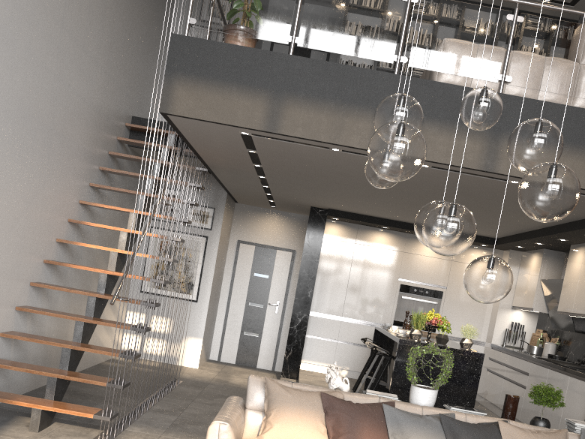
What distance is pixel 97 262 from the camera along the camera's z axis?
26.5 ft

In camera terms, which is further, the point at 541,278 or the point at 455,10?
the point at 541,278

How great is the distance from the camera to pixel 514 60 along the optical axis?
537 centimetres

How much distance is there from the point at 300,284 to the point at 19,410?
15.5 feet

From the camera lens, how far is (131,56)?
8.38 m

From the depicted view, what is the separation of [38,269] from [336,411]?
3458 mm

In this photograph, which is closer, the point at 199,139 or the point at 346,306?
the point at 199,139

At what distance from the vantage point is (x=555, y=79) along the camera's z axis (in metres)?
5.35

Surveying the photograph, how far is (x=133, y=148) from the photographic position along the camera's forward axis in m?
8.81

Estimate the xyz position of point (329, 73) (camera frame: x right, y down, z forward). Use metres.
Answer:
(0.29, -1.10, 5.30)

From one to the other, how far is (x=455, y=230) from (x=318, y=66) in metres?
2.78

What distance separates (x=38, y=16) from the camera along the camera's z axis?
5.75 meters

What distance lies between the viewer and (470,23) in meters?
5.40

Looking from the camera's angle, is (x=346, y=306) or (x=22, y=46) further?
(x=346, y=306)

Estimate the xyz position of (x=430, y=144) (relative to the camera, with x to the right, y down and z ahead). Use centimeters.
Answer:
(107, -57, 524)

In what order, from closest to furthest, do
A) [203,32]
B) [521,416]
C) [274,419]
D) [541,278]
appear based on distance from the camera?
1. [274,419]
2. [203,32]
3. [521,416]
4. [541,278]

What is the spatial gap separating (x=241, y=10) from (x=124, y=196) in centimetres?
405

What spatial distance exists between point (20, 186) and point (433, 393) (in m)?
3.84

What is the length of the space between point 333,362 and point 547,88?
559 cm

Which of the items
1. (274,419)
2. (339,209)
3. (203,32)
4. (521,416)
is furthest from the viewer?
(339,209)

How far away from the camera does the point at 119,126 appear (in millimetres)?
8257

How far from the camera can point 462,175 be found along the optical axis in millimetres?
5563

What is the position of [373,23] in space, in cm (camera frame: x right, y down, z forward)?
(63, -149, 541)
